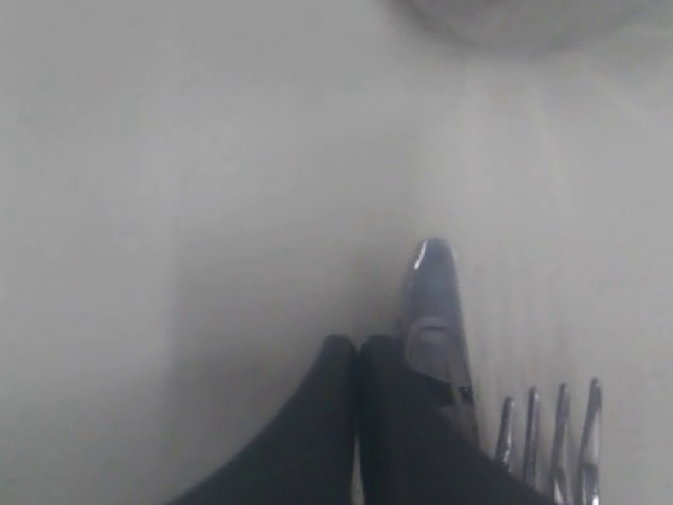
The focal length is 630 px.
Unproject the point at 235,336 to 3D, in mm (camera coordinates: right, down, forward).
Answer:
(-20, 17, 127)

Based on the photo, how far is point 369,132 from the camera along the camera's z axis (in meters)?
0.131

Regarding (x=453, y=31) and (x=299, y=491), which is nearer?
(x=299, y=491)

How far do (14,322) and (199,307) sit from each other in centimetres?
3.3

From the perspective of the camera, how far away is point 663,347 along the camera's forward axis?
0.138 meters

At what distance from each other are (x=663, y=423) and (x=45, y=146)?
0.459 ft

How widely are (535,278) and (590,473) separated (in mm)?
42

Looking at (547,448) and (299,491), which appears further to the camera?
(547,448)

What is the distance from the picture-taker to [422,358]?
0.414 ft

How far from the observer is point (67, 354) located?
0.123m

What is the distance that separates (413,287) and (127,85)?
70 mm

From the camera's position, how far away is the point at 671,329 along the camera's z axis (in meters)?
0.138

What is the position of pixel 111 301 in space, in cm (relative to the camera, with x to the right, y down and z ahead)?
(-4.3, 0.9, 12.4)

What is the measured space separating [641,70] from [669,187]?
0.027 meters

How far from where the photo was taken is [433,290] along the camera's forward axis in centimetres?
13.0

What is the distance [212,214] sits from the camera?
0.127 meters

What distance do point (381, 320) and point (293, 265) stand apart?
21 mm

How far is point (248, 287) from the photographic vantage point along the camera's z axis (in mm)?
127

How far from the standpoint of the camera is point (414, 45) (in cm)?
13.3

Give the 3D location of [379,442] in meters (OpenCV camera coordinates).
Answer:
(0.005, 0.024, 0.080)
